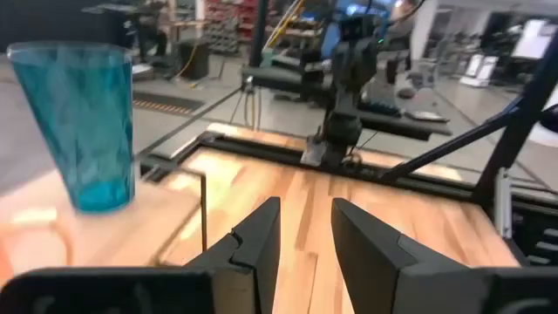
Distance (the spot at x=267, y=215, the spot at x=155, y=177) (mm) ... 571
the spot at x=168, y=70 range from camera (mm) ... 4125
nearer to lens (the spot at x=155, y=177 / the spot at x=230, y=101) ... spot at x=155, y=177
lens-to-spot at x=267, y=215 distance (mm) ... 88
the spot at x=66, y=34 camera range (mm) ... 3443
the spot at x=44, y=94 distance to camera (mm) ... 221
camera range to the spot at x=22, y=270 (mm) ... 222
